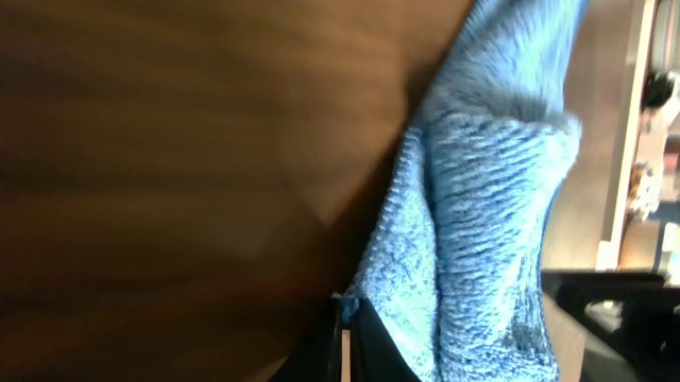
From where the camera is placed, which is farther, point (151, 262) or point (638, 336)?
point (638, 336)

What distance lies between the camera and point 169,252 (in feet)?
0.209

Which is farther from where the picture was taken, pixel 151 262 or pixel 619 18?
pixel 619 18

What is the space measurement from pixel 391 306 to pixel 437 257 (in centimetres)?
2.2

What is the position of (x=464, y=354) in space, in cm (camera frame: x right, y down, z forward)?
(4.0, 5.4, 11.3)

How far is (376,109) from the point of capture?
103 millimetres

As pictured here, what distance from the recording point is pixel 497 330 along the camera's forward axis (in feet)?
0.372

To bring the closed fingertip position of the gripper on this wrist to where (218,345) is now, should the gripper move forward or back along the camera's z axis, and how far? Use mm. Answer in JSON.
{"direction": "back", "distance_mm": 21}

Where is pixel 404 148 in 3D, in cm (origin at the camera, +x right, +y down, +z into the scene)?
(1.9, -1.4, 10.9)

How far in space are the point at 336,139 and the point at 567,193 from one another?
0.329m

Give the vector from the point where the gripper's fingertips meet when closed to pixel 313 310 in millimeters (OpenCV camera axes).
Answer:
(-7, -1, -1)

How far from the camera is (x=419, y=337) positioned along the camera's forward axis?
0.362 feet

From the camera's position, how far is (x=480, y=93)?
11.5cm

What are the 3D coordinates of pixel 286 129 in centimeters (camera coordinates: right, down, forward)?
(-1.3, -1.4, 8.0)

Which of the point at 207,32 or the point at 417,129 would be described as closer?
the point at 207,32

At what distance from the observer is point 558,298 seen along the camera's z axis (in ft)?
0.626

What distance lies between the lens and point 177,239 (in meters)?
0.065

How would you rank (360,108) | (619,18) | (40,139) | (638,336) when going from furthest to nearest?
(619,18) → (638,336) → (360,108) → (40,139)

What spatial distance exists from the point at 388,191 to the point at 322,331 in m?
0.053

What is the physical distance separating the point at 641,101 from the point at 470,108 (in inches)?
40.12

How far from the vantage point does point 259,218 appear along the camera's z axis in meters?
0.078

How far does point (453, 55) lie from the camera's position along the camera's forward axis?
12.8 centimetres

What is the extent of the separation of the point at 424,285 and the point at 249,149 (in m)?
0.069

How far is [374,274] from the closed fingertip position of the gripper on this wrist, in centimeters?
1.5

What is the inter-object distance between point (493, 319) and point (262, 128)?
94 millimetres

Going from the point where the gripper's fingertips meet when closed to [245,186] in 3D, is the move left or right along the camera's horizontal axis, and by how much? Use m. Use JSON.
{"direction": "left", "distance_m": 0.020}

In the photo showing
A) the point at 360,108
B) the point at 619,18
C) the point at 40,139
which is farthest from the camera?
the point at 619,18
